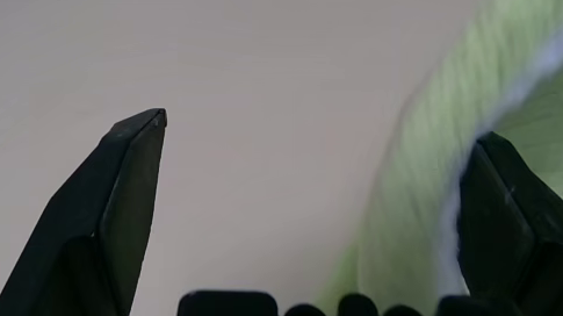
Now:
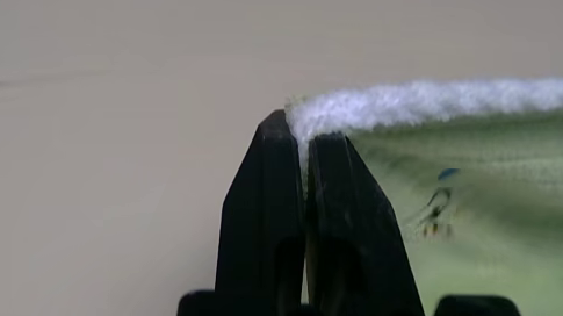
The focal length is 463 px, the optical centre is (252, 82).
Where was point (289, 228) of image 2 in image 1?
on the gripper
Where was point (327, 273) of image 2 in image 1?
on the gripper
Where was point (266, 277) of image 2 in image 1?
on the gripper
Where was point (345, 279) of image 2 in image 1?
on the gripper
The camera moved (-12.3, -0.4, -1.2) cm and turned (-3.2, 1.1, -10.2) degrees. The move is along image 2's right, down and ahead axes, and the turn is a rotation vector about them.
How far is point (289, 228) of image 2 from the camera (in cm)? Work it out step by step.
Same point in image 1: it moves with the camera, so can't triangulate
Depth ≈ 8.0 cm
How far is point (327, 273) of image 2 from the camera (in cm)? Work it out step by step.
Same point in image 1: it moves with the camera, so can't triangulate
Depth ≈ 8.1 cm
